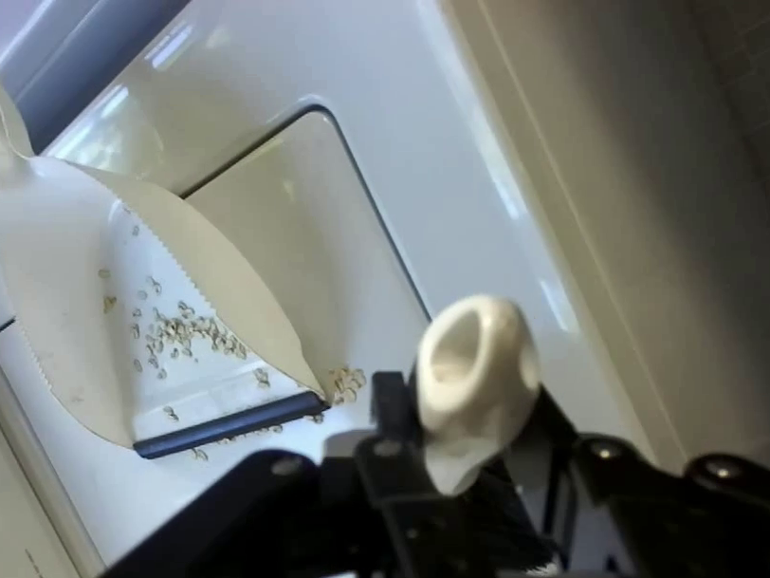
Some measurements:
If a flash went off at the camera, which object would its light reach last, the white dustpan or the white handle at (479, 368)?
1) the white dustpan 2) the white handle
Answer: 1
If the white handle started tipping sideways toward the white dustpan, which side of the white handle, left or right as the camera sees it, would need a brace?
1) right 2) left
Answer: 2
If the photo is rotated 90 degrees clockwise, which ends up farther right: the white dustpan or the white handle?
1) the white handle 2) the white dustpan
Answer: 2
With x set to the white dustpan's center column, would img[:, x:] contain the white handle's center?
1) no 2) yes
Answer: 2
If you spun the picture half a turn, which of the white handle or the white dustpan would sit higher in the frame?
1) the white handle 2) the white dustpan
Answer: 1
